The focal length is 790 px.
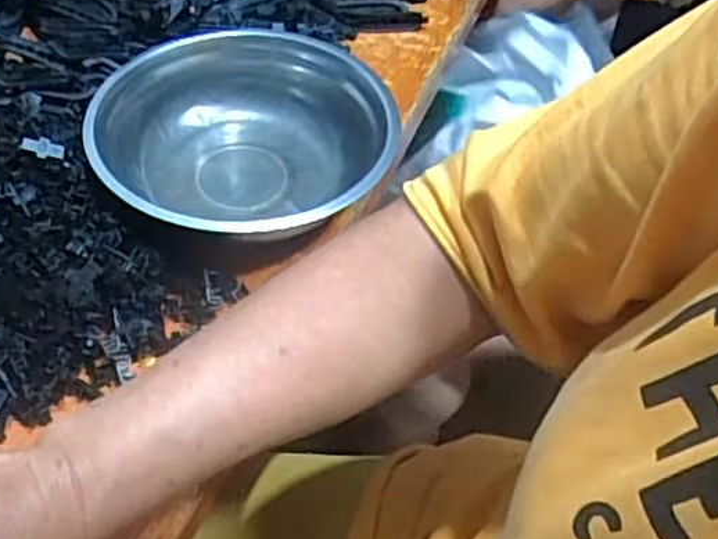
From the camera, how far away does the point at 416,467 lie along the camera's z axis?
20.45 inches

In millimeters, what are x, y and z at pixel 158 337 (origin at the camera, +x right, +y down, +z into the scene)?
(-118, 38, 454)

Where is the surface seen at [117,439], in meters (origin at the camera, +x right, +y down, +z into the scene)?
(-0.096, 0.066, 0.308)

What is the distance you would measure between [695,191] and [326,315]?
0.149 meters

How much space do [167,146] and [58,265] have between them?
155mm

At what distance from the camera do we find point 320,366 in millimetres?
345

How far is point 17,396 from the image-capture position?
417 mm

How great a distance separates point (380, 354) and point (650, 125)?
14.3cm

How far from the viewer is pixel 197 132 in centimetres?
57.5

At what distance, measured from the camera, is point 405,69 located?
661 millimetres

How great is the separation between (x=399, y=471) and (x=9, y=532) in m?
0.285

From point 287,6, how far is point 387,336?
0.408 meters

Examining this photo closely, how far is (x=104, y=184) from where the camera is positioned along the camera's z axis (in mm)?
469

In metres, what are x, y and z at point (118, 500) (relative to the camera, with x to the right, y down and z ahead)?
(-0.093, 0.086, 0.302)

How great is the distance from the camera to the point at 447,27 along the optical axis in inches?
28.34

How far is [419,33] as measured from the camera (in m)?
0.697

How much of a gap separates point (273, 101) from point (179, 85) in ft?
0.238

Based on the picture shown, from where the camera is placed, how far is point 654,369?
0.908 ft
